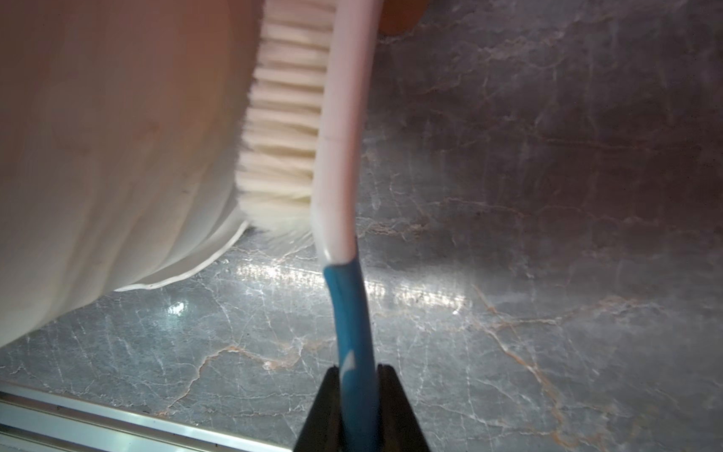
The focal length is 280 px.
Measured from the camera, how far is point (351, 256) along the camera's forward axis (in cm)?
7.2

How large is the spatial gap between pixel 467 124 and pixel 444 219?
0.045 metres

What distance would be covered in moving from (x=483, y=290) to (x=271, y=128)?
13.1cm

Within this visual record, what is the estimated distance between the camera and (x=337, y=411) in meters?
0.075

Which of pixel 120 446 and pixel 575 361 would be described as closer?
pixel 575 361

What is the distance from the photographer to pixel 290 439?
0.624 ft

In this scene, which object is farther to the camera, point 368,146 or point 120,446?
point 120,446

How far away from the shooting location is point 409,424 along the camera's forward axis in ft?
0.227

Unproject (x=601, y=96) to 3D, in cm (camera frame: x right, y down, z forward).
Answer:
(10.9, -5.5, 13.1)

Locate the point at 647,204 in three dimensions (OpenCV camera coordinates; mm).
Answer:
(135, -10, 136)

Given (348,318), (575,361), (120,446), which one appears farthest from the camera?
(120,446)

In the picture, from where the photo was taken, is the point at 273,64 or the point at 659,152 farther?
the point at 659,152

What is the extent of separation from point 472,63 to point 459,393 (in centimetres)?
16.6

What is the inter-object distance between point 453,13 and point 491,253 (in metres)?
0.110

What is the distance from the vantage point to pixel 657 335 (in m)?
0.146

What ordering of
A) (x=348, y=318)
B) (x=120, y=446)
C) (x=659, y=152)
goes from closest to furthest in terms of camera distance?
(x=348, y=318) → (x=659, y=152) → (x=120, y=446)

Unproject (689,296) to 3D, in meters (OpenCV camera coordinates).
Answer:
(0.160, 0.032, 0.141)

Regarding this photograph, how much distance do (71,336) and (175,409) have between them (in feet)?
0.297

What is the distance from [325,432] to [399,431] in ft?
0.058

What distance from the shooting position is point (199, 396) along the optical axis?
0.639 feet

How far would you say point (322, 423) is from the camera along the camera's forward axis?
0.227 ft

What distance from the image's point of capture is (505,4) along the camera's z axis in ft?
0.425

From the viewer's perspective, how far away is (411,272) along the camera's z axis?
158 millimetres
